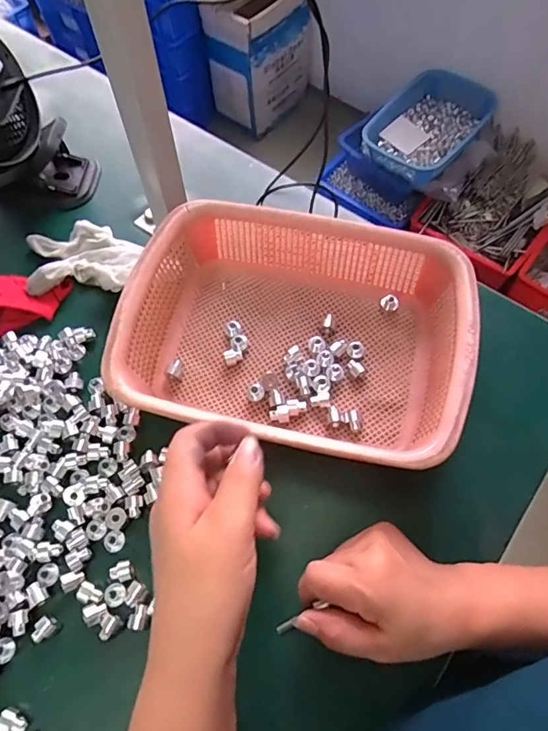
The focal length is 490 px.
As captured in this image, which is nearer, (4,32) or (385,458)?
(385,458)

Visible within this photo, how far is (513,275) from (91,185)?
102.3 centimetres

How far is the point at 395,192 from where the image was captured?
131.8cm

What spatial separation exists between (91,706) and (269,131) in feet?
5.171

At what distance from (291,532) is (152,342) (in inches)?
8.48

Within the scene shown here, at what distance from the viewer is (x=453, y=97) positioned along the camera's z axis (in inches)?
49.87

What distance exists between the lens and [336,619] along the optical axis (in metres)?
0.336

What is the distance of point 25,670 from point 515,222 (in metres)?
1.302

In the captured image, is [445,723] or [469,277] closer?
[445,723]

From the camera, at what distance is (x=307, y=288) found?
0.513 m

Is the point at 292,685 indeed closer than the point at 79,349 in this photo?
Yes

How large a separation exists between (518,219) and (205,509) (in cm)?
124.9

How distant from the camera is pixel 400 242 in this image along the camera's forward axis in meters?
0.448

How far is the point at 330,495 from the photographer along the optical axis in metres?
0.459

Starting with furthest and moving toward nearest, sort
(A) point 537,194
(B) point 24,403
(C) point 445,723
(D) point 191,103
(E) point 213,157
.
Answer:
(D) point 191,103
(A) point 537,194
(E) point 213,157
(B) point 24,403
(C) point 445,723

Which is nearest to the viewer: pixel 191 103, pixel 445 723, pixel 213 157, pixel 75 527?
pixel 445 723

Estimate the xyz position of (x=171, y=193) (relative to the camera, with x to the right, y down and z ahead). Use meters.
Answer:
(-0.102, -0.171, 0.487)

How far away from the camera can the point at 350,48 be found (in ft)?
4.883

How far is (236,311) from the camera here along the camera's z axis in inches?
20.14

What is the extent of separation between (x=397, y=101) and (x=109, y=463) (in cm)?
122.5

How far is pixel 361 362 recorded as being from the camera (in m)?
0.476

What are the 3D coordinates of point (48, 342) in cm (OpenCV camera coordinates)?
(-22.0, -2.2, 48.2)

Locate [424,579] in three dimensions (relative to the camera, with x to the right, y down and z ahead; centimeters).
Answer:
(10.5, 14.9, 34.4)
